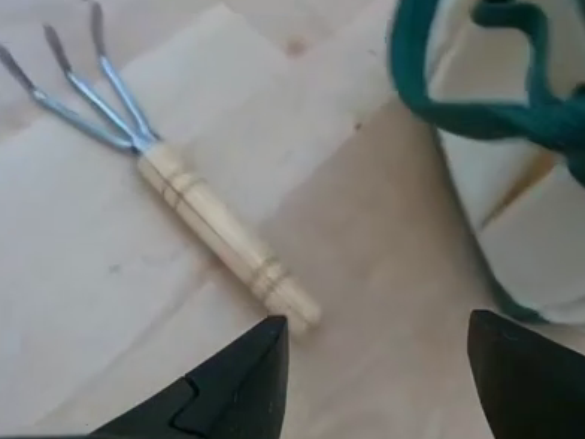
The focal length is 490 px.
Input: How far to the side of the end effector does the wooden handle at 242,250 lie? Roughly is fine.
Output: left by 4cm
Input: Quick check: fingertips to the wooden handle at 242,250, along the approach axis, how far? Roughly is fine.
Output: 6cm
